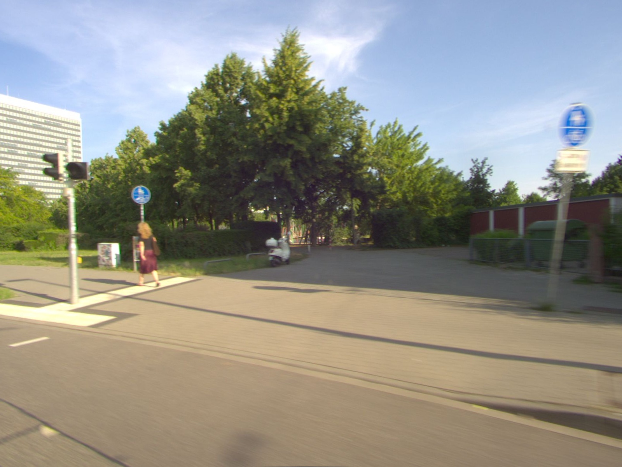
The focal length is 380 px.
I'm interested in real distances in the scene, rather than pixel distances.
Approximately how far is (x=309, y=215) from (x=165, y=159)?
14377 mm

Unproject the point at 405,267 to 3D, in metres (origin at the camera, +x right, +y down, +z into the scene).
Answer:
(3.42, 1.19, 13.82)

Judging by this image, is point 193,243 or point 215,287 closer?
point 215,287

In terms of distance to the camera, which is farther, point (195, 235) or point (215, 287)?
point (195, 235)

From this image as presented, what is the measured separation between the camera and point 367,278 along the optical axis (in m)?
11.0

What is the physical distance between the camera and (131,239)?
18039 millimetres

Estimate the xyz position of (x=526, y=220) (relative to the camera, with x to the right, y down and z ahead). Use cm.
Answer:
(1142, -66, 2043)

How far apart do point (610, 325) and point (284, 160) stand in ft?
54.1

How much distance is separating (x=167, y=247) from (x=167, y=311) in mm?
13236

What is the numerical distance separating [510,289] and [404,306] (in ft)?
10.8

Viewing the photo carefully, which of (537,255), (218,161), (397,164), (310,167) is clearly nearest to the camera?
(537,255)

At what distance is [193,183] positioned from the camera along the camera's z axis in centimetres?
2344

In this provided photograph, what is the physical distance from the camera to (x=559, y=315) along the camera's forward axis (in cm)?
575

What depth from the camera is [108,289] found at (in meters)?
9.69

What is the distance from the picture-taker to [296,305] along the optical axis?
718 cm

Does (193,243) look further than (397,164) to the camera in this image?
No

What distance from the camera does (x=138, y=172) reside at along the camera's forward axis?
45.1m

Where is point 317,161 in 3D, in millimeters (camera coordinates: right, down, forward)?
(379, -3873, 21559)

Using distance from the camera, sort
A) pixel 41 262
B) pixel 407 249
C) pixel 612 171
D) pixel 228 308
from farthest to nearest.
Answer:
pixel 612 171, pixel 407 249, pixel 41 262, pixel 228 308

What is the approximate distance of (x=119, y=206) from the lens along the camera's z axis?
43.9 meters

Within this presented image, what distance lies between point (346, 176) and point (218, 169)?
8657mm

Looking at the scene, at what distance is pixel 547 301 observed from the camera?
7080mm

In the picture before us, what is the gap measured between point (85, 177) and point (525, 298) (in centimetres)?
928
